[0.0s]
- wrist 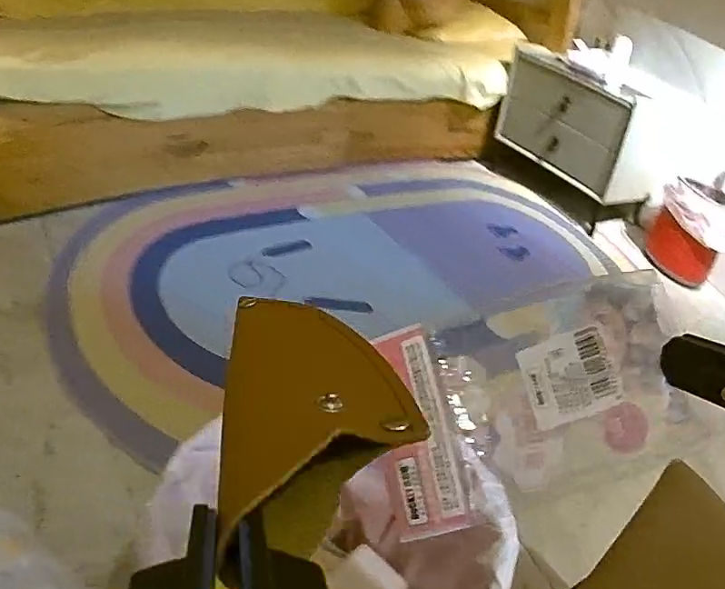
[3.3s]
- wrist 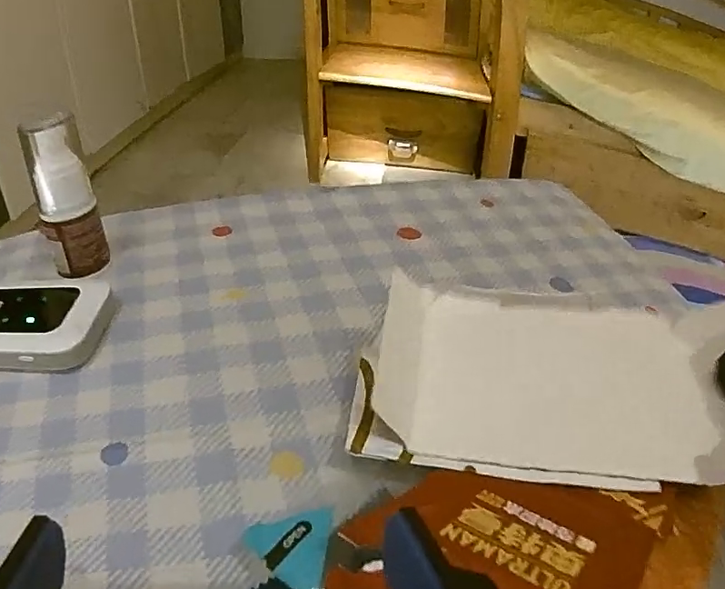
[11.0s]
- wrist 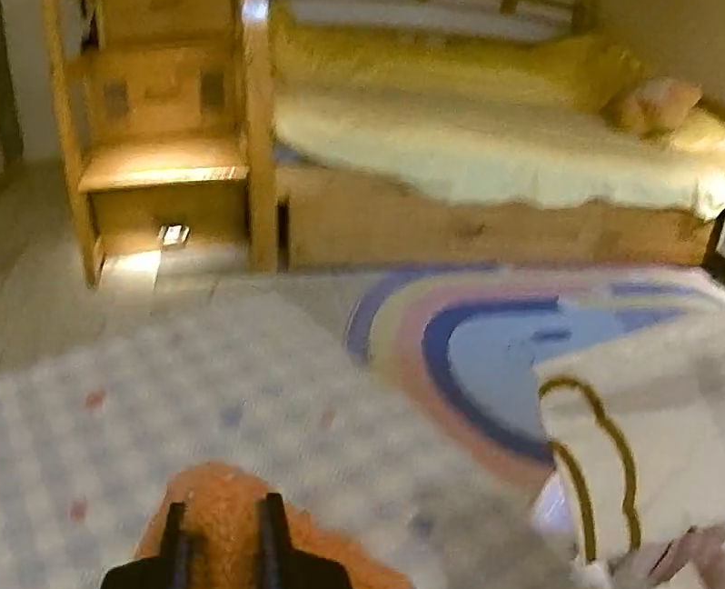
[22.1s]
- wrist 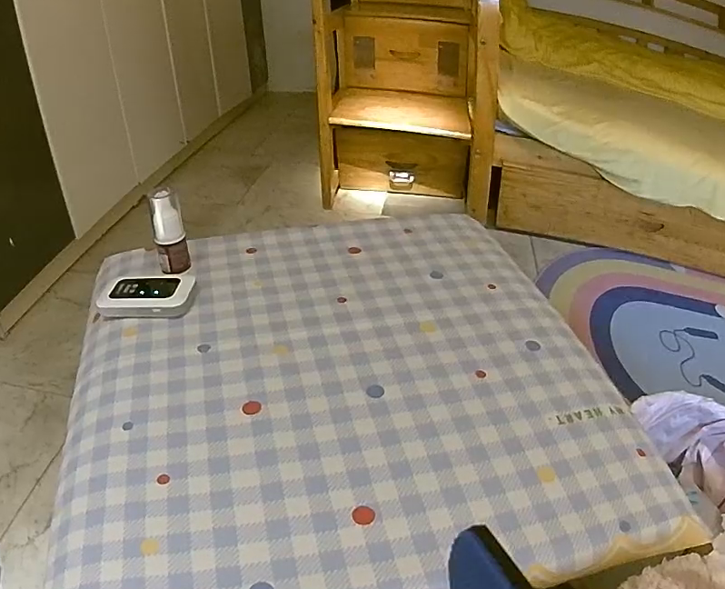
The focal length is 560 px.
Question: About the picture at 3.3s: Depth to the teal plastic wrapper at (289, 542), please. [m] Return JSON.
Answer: {"estimate_m": 0.150}

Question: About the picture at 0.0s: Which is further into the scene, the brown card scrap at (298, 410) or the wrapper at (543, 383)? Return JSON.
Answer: {"estimate": "wrapper"}

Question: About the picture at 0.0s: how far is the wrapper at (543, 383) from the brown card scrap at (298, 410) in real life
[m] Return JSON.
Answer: {"estimate_m": 0.121}

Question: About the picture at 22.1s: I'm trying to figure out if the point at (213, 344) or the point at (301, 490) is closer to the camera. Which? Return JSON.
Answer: {"estimate": "point at (301, 490)"}

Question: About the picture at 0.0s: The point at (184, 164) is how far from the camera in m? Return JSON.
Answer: {"estimate_m": 1.259}

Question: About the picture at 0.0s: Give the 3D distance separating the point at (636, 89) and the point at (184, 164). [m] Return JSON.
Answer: {"estimate_m": 1.433}

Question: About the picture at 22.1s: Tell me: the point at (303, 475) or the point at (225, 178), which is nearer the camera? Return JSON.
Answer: {"estimate": "point at (303, 475)"}

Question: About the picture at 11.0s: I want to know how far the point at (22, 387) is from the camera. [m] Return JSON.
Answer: {"estimate_m": 0.341}

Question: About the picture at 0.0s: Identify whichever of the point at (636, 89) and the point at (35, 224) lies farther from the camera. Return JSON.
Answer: {"estimate": "point at (636, 89)"}

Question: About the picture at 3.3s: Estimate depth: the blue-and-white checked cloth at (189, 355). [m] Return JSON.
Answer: {"estimate_m": 0.244}

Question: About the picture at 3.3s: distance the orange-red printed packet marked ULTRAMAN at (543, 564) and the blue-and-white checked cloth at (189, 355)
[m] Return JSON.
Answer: {"estimate_m": 0.175}

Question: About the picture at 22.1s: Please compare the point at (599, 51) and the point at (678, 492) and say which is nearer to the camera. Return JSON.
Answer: {"estimate": "point at (678, 492)"}

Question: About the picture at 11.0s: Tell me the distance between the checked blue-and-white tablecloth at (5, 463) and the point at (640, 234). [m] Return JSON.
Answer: {"estimate_m": 1.753}

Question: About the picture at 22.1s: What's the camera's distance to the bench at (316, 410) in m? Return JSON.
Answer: {"estimate_m": 0.421}

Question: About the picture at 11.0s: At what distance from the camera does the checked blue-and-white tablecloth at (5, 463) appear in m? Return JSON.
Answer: {"estimate_m": 0.279}

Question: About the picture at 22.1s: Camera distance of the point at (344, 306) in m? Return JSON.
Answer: {"estimate_m": 0.535}

